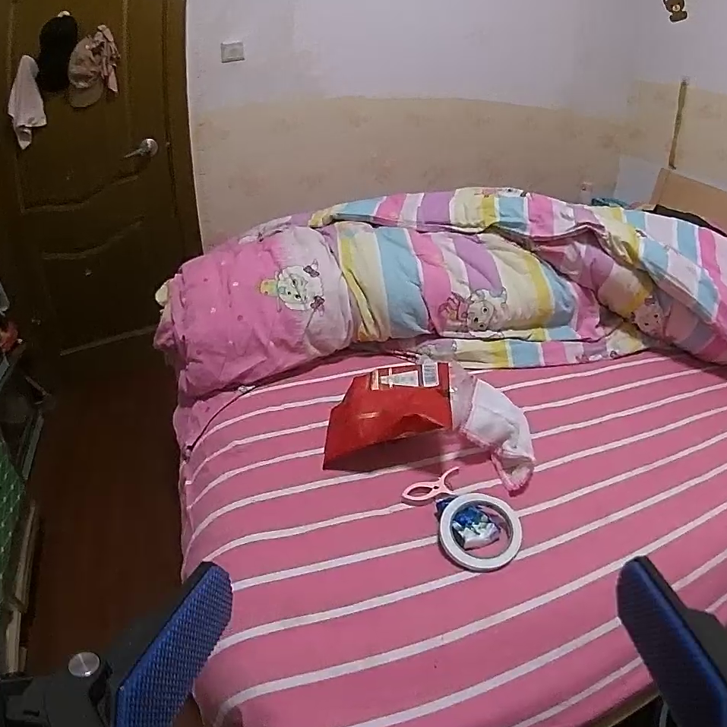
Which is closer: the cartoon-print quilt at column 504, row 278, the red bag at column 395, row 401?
the red bag
